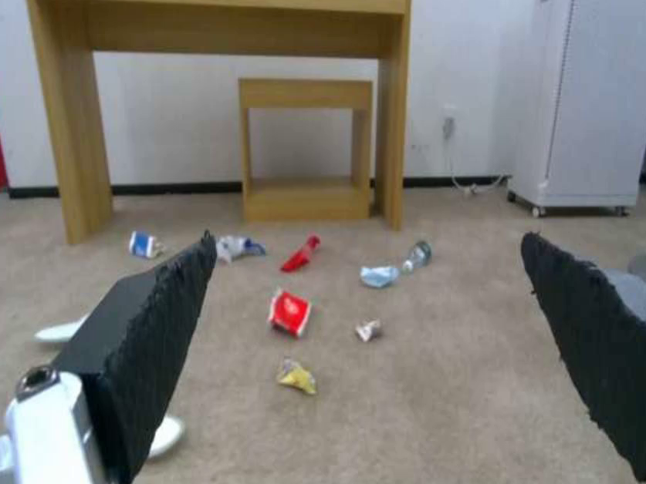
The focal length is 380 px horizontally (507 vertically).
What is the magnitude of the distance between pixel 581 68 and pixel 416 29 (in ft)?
2.765

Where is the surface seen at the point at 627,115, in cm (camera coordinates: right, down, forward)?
(144.1, -44.8, 165.9)

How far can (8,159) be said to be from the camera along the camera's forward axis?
1945mm

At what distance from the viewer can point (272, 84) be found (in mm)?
1580

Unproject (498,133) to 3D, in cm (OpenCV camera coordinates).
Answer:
(109.0, -50.6, 223.7)

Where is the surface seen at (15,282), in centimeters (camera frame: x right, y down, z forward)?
(-99.4, 9.9, 122.5)

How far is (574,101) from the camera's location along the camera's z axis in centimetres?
163.2

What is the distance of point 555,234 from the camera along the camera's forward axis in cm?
157.5

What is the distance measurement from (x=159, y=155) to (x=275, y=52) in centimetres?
79.8

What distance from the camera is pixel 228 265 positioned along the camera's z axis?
1.333 m

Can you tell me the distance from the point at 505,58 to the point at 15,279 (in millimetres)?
2449

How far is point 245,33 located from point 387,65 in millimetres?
650

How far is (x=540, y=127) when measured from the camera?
1727 mm

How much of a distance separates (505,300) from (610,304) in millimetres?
1162

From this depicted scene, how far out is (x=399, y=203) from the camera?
1.605 meters

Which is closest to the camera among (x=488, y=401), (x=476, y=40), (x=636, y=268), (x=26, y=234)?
(x=488, y=401)

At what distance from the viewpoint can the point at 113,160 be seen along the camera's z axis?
2.020 m

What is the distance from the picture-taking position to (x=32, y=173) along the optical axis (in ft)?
6.470

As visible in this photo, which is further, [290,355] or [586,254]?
[586,254]

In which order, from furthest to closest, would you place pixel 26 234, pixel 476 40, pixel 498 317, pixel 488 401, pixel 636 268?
1. pixel 476 40
2. pixel 26 234
3. pixel 636 268
4. pixel 498 317
5. pixel 488 401

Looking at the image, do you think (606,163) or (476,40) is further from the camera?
(476,40)

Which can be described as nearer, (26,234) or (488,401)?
(488,401)

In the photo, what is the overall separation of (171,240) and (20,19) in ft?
3.895
